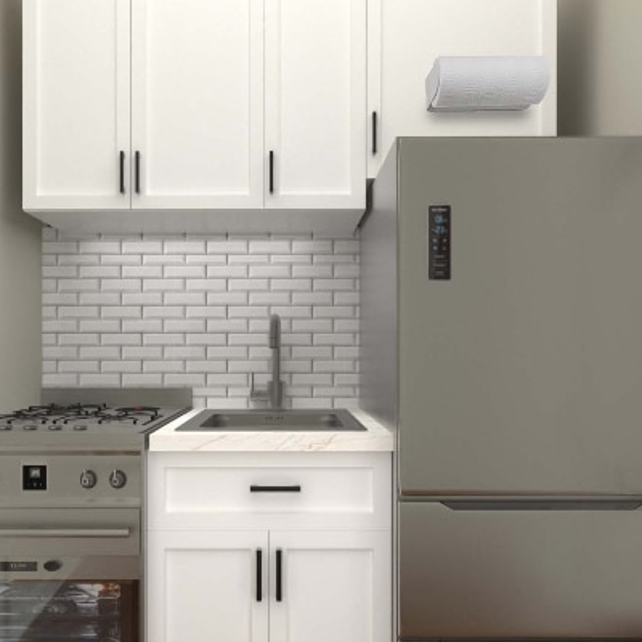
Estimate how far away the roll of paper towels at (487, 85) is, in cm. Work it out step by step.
Opposite edges: (425, 85), (548, 85)
Physical size ≈ 35.4 cm
Size in pixels = 548 - 425 = 123 px
Focal length ≈ 860 px
Depth = focal length * physical size / size in pixels = 860 * 35.4 / 123 = 247.5 cm
